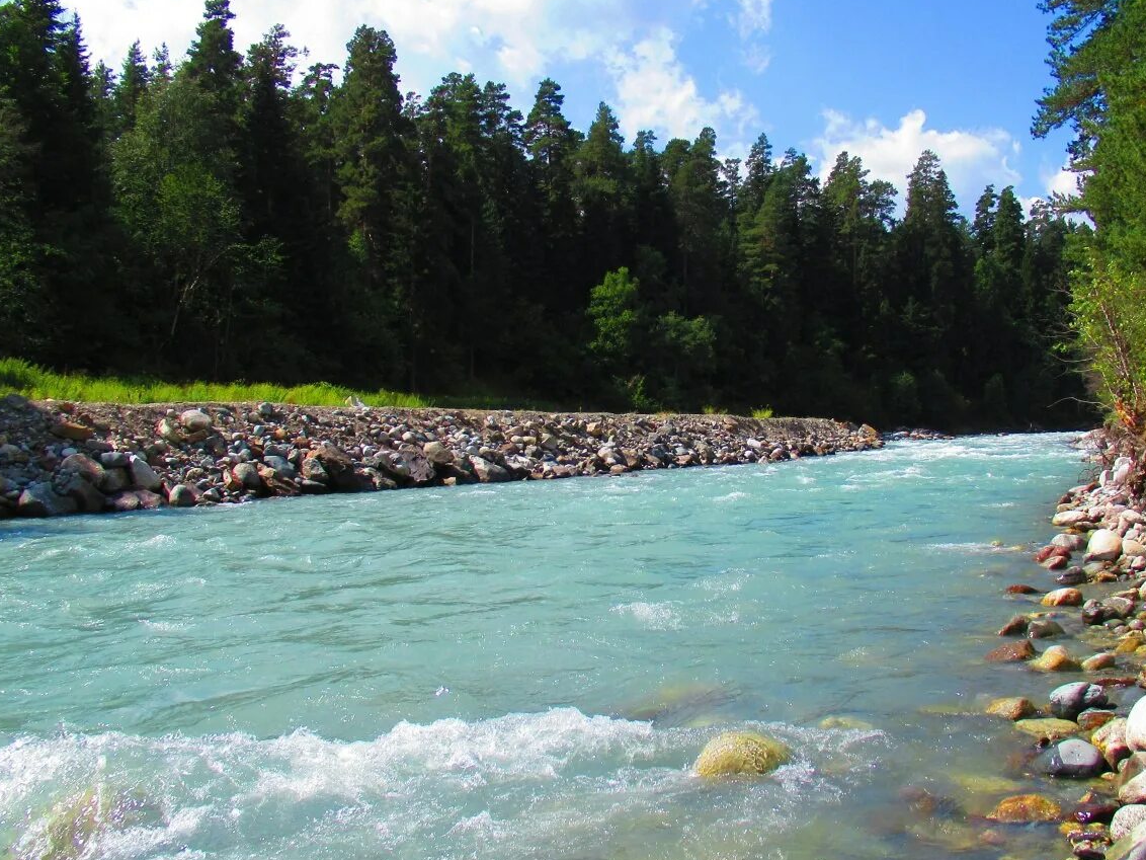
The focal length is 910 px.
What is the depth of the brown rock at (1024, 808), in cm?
436.3
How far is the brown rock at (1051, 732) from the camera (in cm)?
536.3
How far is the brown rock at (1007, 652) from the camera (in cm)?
686.3
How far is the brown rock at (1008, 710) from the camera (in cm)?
568.0
